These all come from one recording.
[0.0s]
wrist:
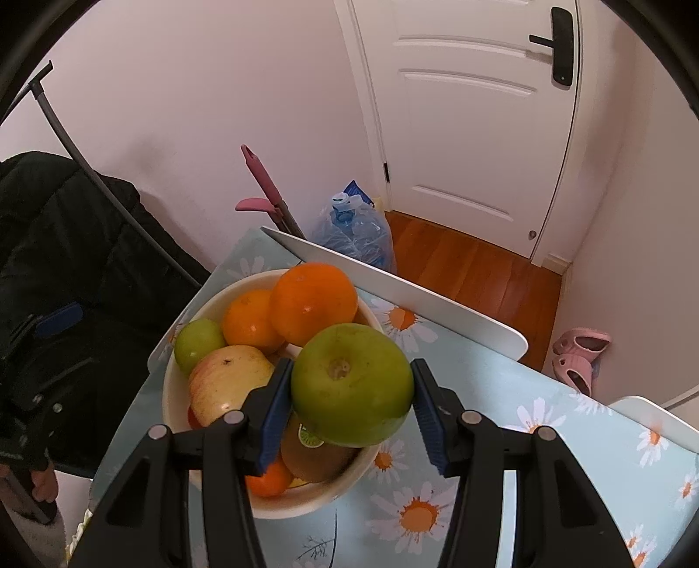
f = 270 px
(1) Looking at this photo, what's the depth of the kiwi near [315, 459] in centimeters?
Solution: Roughly 13.8 cm.
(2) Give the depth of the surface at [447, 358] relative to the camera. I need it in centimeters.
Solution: Roughly 19.1 cm.
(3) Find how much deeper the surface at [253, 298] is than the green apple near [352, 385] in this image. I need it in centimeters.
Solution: Roughly 11.2 cm.
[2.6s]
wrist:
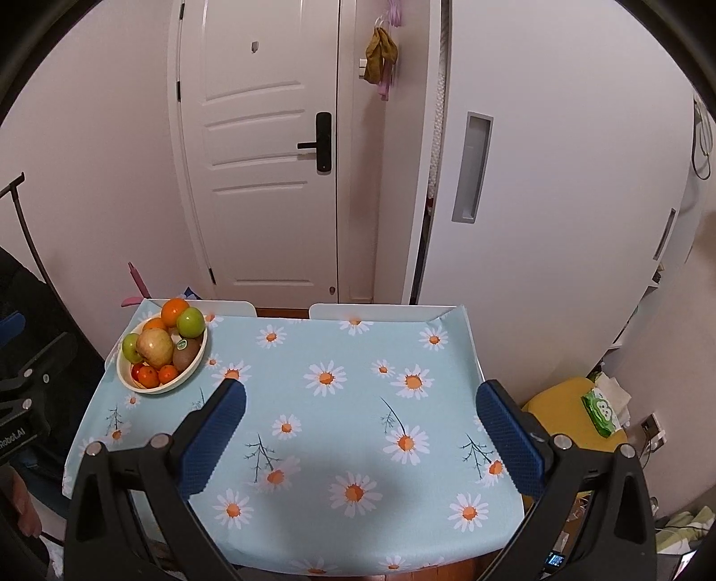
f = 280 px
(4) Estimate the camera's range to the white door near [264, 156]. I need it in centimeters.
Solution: Roughly 105.4 cm.
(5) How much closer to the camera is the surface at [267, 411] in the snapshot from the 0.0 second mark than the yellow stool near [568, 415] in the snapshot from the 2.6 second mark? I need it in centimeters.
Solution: 55.0 cm.
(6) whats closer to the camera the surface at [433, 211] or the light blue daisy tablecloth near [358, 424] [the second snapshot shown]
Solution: The light blue daisy tablecloth near [358, 424].
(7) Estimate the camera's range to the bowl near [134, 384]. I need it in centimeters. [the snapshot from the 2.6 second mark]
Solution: Roughly 34.1 cm.
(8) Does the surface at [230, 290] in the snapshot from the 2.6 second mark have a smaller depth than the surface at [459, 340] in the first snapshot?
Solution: No.
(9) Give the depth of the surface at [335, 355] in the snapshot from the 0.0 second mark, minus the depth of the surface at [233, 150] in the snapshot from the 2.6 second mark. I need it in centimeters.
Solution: -92.1 cm.
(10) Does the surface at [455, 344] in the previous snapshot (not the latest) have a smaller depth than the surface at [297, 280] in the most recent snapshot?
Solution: Yes.
